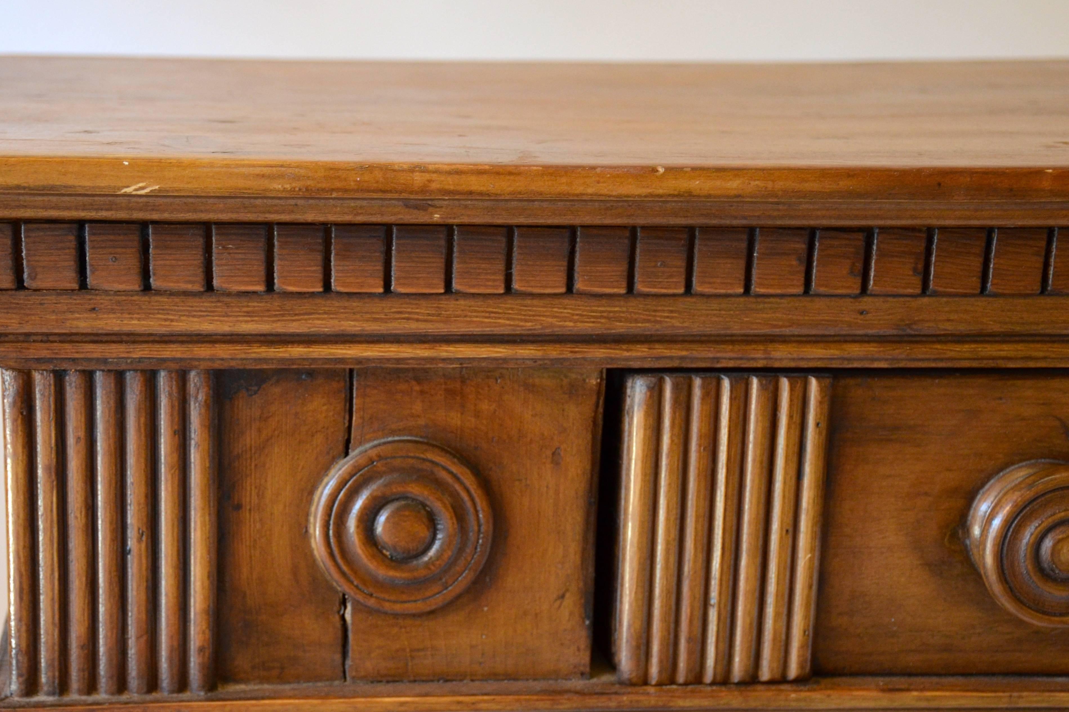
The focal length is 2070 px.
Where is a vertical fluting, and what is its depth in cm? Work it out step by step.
Pixel: (19, 528)
Endpoints: (16, 371), (24, 696)
Apparent size = √((24 − 16)² + (696 − 371)²) = 325 px
True size ≈ 11.8 cm
Depth = focal length × true size / apparent size = 2070 × 11.8 / 325 = 75.2 cm
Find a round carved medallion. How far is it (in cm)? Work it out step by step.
Pixel: (401, 525)
Endpoints: (313, 509), (490, 541)
Apparent size = √((490 − 313)² + (541 − 509)²) = 180 px
True size ≈ 6.6 cm
Depth = focal length × true size / apparent size = 2070 × 6.6 / 180 = 75.9 cm
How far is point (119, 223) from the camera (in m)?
0.720
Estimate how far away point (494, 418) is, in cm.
76.4
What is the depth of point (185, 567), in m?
0.762
